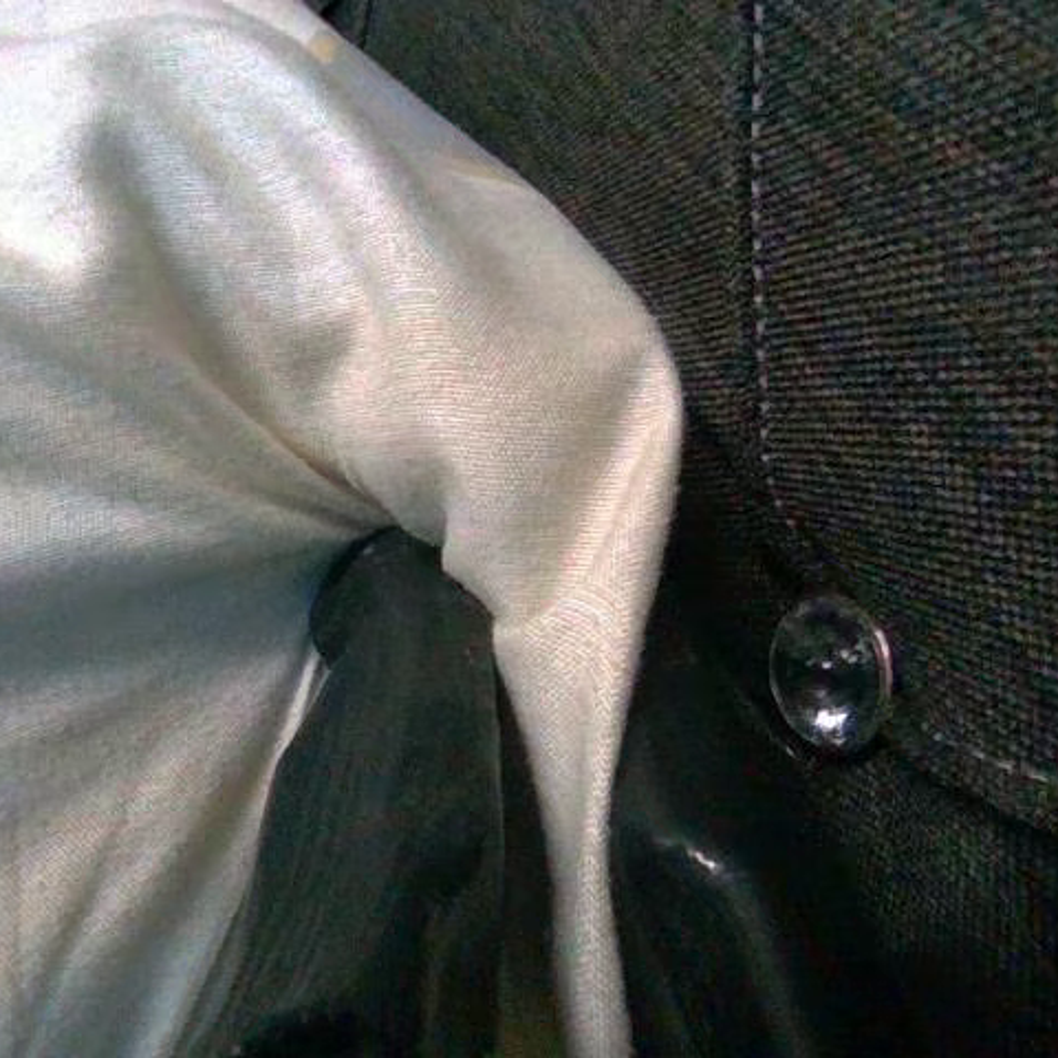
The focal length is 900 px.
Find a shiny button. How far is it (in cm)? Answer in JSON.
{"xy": [829, 668], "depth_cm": 7.6}
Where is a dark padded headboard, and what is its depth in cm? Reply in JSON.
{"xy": [964, 287], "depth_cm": 6.2}
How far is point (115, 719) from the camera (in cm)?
7.4
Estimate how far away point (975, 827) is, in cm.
6.9
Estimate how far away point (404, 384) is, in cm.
7.2
